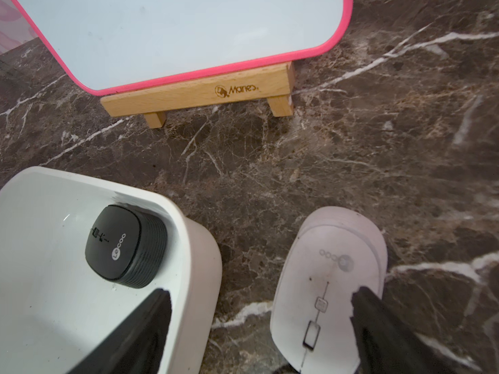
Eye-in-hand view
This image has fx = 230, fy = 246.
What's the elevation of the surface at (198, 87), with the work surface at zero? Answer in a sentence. Relative to the work surface, the height of the surface at (198, 87) is 59 millimeters.
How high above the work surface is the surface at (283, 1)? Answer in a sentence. Measured up from the work surface, the surface at (283, 1) is at 83 millimeters.
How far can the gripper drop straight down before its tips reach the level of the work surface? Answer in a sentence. The tool tip's height over the work surface is 82 millimeters.
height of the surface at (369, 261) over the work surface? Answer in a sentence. Measured up from the work surface, the surface at (369, 261) is at 28 millimeters.
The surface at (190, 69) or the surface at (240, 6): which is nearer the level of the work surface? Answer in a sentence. Of the surface at (190, 69) and the surface at (240, 6), the surface at (190, 69) is lower.
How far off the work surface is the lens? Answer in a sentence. The camera is 184 millimeters above the work surface.
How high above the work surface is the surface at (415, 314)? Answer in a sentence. Measured up from the work surface, the surface at (415, 314) is at 0 millimeters.
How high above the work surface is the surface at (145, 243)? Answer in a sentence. Relative to the work surface, the height of the surface at (145, 243) is 30 millimeters.
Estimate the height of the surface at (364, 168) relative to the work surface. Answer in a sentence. Measured up from the work surface, the surface at (364, 168) is at 0 millimeters.
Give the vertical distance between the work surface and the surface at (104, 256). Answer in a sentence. Relative to the work surface, the height of the surface at (104, 256) is 34 millimeters.
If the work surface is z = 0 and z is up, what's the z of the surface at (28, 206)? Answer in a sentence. Measured up from the work surface, the surface at (28, 206) is at 46 millimeters.
